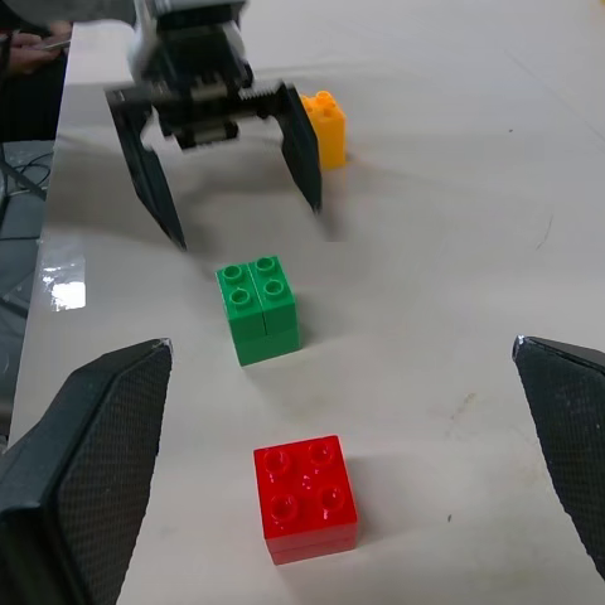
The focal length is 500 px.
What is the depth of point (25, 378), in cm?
23.9
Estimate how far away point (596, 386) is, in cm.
7.6
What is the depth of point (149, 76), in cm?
27.4
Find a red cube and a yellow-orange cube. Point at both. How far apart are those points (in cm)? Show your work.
Red cube: pixel (305, 497), depth ≈ 16.0 cm
Yellow-orange cube: pixel (325, 125), depth ≈ 30.5 cm
Gap across the image ≈ 17.2 cm
Depth gap = 30.5 − 16.0 = 14.5 cm
Total distance = √(gap across the image² + depth gap²) = √(17.2² + 14.5²) = 22.5 cm
